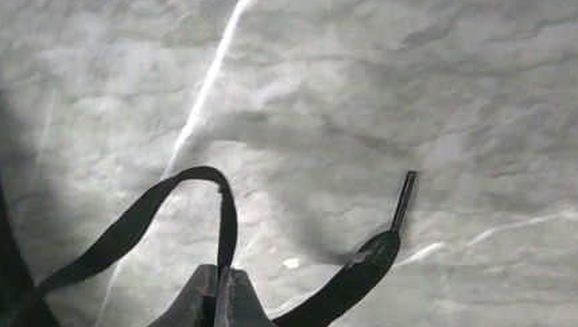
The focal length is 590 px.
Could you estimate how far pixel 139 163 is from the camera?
0.184m

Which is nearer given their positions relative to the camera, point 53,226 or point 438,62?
point 438,62

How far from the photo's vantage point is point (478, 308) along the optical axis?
183mm

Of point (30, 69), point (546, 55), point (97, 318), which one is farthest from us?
point (97, 318)

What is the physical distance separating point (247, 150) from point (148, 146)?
3.2 centimetres

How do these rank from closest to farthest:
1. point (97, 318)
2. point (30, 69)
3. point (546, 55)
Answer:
point (546, 55), point (30, 69), point (97, 318)

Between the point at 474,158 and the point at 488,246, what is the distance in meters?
0.028

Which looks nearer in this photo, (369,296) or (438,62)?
(438,62)

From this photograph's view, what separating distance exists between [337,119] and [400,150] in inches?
0.79

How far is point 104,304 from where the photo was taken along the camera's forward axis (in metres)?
0.205

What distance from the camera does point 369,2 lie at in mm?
159

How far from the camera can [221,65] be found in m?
0.170

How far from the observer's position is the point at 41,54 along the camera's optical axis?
17.7 centimetres

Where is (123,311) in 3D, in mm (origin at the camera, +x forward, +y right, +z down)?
(205, -60, 54)

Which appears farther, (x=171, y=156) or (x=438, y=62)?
(x=171, y=156)

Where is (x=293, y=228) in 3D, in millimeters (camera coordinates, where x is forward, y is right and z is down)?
(183, 1, 20)

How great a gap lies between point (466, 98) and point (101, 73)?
0.106 m

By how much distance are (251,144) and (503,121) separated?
0.231ft

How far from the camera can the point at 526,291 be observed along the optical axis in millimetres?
179

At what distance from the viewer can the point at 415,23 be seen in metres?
0.159

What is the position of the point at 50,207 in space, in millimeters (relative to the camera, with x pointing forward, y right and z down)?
(195, -82, 15)

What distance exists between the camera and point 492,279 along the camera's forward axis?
0.587ft

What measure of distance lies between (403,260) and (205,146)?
0.070 m
